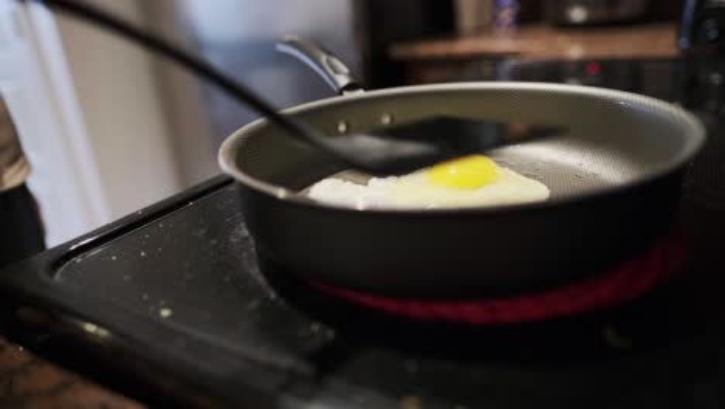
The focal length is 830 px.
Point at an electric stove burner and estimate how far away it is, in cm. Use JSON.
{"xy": [538, 302], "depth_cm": 43.7}
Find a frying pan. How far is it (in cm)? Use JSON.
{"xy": [470, 244], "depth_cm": 41.0}
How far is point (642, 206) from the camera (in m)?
0.422
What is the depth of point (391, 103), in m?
0.633
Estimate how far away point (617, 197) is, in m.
0.410
